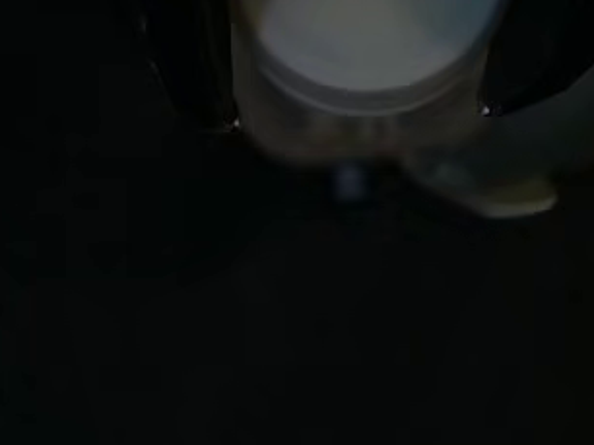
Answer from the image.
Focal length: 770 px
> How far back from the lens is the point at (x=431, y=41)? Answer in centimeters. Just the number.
9.4
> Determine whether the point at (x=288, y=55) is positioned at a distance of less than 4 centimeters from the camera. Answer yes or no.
No.
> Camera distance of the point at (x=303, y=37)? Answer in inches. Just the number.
3.7
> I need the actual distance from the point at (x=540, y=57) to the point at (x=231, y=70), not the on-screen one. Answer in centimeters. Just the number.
4.0
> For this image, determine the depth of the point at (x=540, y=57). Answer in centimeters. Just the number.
9.3
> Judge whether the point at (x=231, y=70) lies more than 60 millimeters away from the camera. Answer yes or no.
Yes.
